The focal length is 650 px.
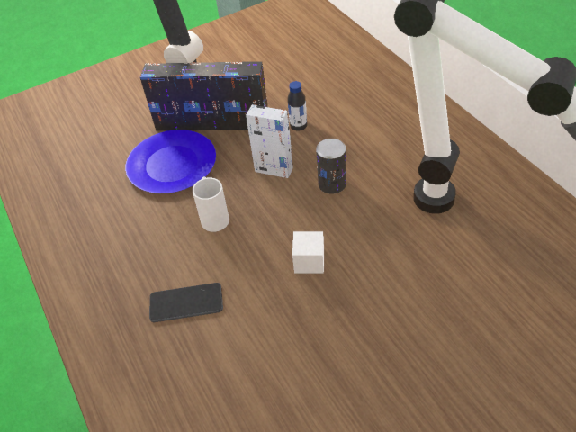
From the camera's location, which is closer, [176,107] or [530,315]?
[530,315]

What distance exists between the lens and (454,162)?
1360mm

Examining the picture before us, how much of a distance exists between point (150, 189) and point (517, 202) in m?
0.852

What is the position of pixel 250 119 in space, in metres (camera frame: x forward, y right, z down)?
(1.449, -0.084, -0.217)

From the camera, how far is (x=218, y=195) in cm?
139.0

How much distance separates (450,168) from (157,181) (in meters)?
0.697

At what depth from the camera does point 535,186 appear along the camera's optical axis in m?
1.479

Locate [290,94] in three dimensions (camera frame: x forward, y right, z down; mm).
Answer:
(1598, 6, -302)

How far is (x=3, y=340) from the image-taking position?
7.754ft

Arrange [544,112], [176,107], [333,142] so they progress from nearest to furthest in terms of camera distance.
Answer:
1. [544,112]
2. [333,142]
3. [176,107]

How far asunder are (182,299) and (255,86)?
560 millimetres

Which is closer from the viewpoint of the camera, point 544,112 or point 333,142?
point 544,112

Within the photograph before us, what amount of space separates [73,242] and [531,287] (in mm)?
1000

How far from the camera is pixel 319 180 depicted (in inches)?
58.85

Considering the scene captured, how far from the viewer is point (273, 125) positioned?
1.440 metres

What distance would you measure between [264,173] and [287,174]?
0.063 metres

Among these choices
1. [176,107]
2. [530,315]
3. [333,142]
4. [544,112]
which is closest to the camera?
[544,112]

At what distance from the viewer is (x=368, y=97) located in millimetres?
1735

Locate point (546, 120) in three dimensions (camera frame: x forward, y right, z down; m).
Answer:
(1.424, 0.571, -0.212)

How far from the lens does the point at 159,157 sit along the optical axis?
163.3 centimetres

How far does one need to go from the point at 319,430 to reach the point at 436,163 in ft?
1.920

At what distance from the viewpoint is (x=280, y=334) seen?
4.177 ft

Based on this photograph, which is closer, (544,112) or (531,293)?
(544,112)
